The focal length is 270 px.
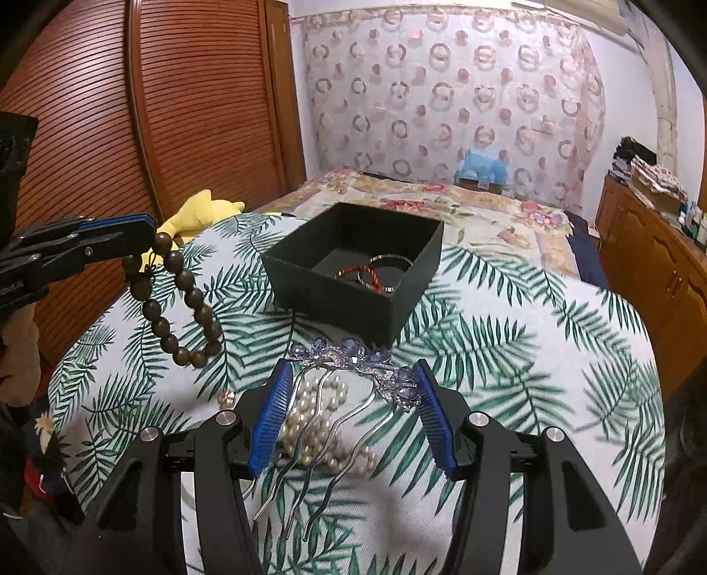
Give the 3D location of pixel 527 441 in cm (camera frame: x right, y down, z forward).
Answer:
(5.6, 4.6, 6.5)

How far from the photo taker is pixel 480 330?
0.714ft

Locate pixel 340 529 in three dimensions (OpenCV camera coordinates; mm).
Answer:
(-7, 134, 116)

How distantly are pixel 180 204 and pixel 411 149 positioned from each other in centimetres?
167.3

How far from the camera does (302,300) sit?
239 millimetres

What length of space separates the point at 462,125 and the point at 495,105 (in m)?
0.307

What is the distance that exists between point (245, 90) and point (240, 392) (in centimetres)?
130.8

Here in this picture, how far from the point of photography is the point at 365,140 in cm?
192.8

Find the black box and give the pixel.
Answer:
[353, 265]

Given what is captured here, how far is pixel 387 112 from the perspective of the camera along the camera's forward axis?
170.1cm

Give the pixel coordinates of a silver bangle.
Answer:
(391, 261)

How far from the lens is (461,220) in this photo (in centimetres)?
101.5

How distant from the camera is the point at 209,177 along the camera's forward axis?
93.3 centimetres

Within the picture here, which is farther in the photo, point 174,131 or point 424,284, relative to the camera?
point 174,131

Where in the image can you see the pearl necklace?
[320, 424]

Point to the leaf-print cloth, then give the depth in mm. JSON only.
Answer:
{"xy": [530, 354], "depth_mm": 191}

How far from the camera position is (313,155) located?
220.1 cm

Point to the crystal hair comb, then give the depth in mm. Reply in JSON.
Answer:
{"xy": [353, 360], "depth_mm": 116}

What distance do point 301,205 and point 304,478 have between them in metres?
1.120

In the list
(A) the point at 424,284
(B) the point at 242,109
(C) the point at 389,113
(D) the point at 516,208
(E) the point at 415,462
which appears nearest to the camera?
(E) the point at 415,462

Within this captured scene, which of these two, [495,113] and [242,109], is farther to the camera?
[495,113]

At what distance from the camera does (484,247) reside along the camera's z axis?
852 millimetres
